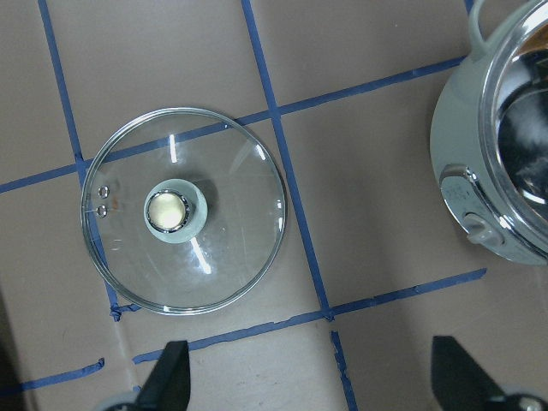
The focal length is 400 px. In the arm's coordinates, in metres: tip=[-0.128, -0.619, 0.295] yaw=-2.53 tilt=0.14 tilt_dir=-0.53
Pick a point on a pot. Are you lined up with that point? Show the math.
Pot: at (490, 123)
Spot straight below the gripper: (302, 262)
Offset right in the picture: about 0.155 m
Offset up in the picture: about 0.128 m
Picture right, in the arm's axes = (cos(yaw), sin(yaw)) = (cos(-2.53), sin(-2.53)) = (-0.819, -0.574)
Picture up, in the arm's axes = (-sin(yaw), cos(yaw)) = (0.574, -0.819)
Move = offset right * picture right + offset up * picture up = 0.155 * (-0.819, -0.574) + 0.128 * (0.574, -0.819) = (-0.053, -0.194) m
New position = tip + move = (-0.128, -0.619) + (-0.053, -0.194) = (-0.181, -0.813) m
Distance to move = sqrt((-0.053)^2 + (-0.194)^2) = 0.201 m
Lined up (within 0.02 m)? 0.201 >= 0.02, so no
